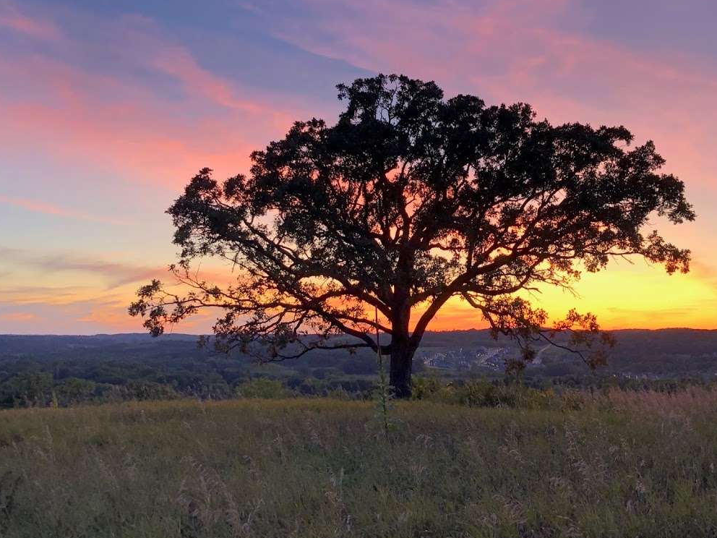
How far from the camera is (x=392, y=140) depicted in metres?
16.6

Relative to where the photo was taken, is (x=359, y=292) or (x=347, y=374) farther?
(x=347, y=374)

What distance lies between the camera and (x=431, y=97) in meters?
16.8

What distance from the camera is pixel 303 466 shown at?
307 inches

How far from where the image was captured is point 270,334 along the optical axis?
57.0ft

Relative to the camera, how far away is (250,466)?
7.81m

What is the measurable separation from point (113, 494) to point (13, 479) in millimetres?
2118

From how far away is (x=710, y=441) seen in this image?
7972mm

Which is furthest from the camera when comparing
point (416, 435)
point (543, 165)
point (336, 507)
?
point (543, 165)

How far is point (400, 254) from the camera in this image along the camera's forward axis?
657 inches

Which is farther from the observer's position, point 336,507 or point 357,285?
point 357,285

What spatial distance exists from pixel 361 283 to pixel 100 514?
1015cm

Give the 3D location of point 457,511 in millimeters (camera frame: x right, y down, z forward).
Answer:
(987, 2426, 5905)

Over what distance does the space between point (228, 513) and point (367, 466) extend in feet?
7.21

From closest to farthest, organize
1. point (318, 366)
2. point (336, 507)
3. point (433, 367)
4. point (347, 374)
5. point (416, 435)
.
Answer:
1. point (336, 507)
2. point (416, 435)
3. point (433, 367)
4. point (347, 374)
5. point (318, 366)

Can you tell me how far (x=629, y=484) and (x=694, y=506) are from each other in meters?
0.85

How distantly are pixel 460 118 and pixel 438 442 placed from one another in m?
10.3

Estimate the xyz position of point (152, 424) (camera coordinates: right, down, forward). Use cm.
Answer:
(-414, 312, 1179)

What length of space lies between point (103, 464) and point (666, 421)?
8.29 m

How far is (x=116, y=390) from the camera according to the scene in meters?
18.6

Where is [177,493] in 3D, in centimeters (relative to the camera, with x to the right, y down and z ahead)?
(-205, 254, 665)

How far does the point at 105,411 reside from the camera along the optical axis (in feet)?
45.6

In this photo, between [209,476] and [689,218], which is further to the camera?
[689,218]
